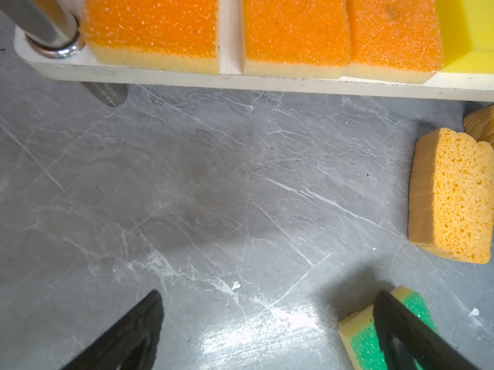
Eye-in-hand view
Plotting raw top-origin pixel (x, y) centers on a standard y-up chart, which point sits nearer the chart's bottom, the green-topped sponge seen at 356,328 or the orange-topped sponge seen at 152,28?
the orange-topped sponge

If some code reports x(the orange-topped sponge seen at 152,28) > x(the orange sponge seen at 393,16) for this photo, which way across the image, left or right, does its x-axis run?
left

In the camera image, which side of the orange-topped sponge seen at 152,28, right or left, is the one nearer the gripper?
right

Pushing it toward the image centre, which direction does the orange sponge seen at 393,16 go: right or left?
left

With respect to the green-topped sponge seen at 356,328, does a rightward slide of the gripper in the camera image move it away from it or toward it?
toward it

